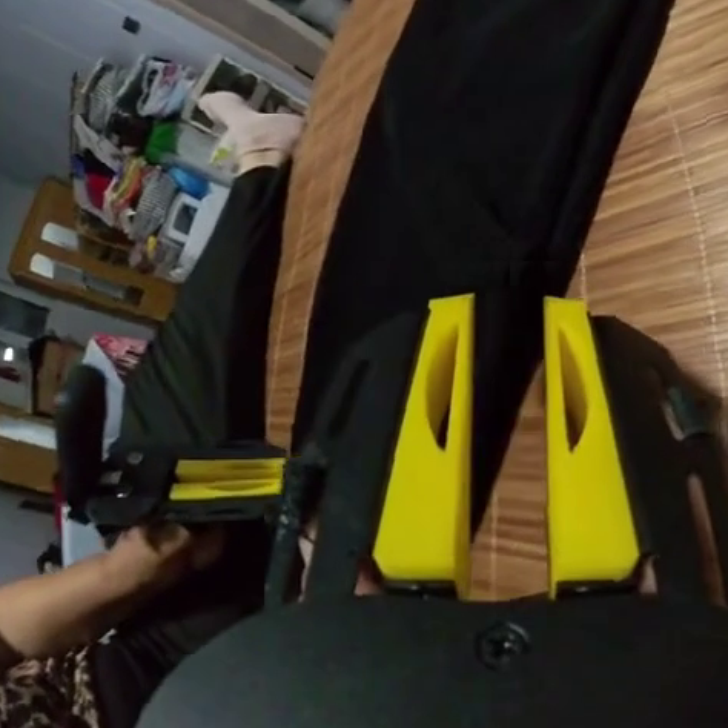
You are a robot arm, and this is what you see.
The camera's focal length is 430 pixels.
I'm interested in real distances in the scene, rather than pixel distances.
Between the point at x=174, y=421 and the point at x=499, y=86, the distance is 49 cm.
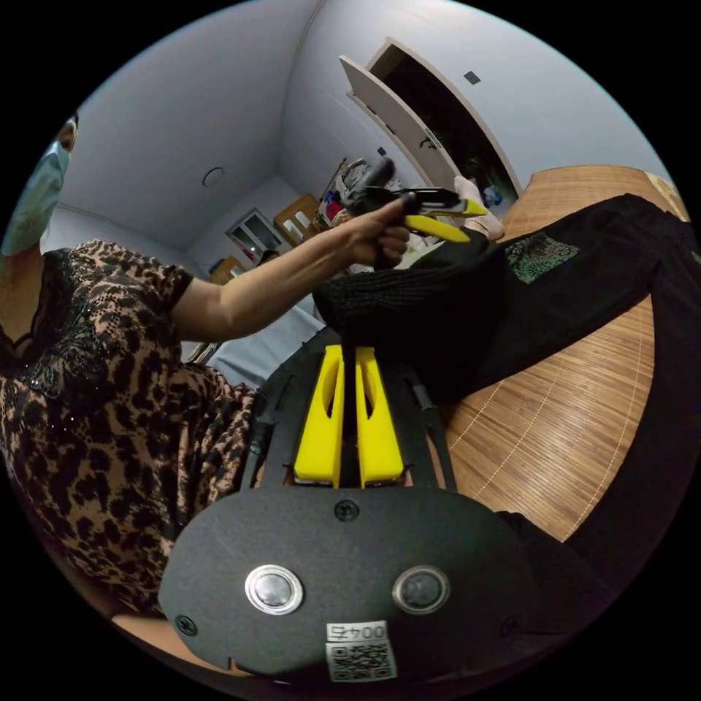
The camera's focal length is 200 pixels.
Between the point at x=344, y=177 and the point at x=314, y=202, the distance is 192 cm.
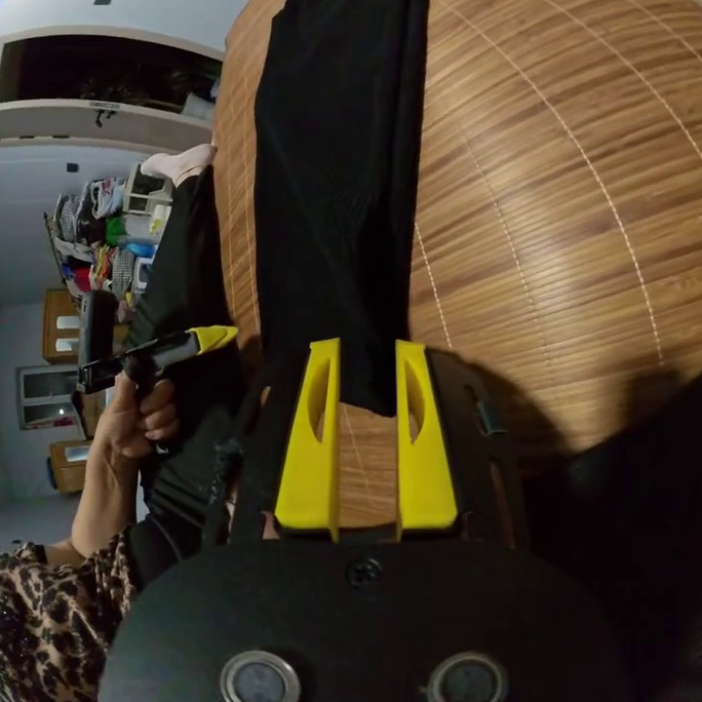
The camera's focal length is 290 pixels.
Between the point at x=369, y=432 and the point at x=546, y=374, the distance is 16 cm.
